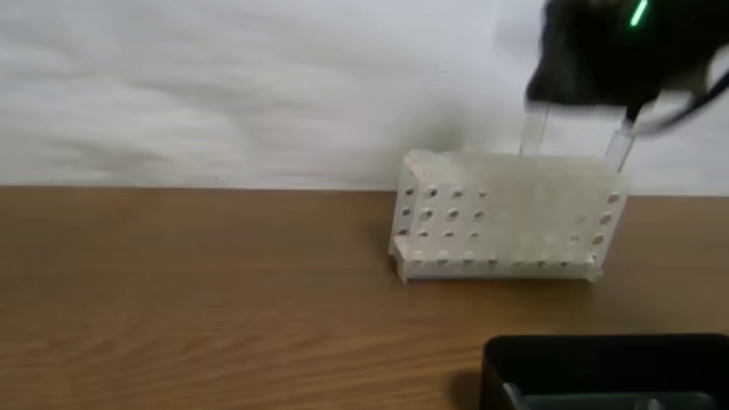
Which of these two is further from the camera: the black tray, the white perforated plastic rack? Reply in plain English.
Looks like the white perforated plastic rack.
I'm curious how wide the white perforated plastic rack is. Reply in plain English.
Around 10.3 centimeters, I'd say.
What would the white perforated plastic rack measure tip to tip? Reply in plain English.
About 18.9 centimeters, I think.
